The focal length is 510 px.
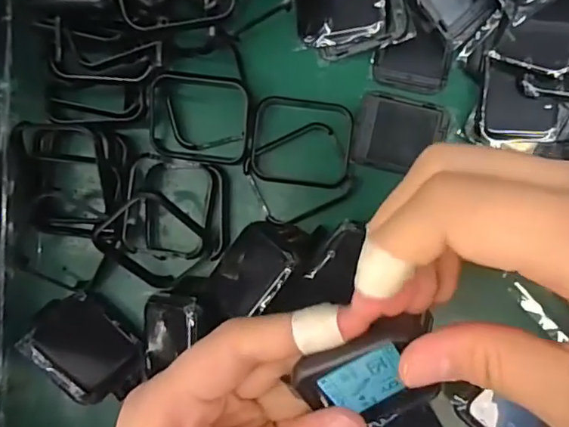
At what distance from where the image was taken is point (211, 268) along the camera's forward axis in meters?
0.23

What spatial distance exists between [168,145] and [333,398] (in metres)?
0.14

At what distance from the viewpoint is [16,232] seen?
235 mm

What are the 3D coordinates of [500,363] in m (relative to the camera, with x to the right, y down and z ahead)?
(0.058, 0.040, 0.132)

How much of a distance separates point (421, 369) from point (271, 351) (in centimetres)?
4.6

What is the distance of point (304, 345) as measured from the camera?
0.15 metres

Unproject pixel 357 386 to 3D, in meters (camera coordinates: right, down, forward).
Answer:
(0.024, 0.056, 0.162)

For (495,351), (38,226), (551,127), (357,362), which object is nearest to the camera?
(495,351)

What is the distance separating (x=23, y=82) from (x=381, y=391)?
0.20 meters

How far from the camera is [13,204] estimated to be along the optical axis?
232 millimetres

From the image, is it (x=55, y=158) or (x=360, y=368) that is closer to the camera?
(x=360, y=368)

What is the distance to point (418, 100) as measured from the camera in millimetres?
230

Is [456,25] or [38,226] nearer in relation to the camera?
[456,25]

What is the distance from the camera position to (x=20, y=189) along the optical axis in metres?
0.23

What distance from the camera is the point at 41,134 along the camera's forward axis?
24.0 centimetres

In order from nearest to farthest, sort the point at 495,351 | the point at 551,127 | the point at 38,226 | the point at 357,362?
the point at 495,351, the point at 357,362, the point at 551,127, the point at 38,226

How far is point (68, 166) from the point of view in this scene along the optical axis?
0.826 ft

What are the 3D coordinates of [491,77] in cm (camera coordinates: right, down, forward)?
(8.8, -5.7, 21.7)

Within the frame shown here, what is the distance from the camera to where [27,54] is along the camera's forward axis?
235 mm

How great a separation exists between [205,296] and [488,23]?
0.17 meters

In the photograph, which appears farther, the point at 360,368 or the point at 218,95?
the point at 218,95

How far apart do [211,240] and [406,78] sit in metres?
0.11

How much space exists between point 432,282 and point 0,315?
18.8 cm
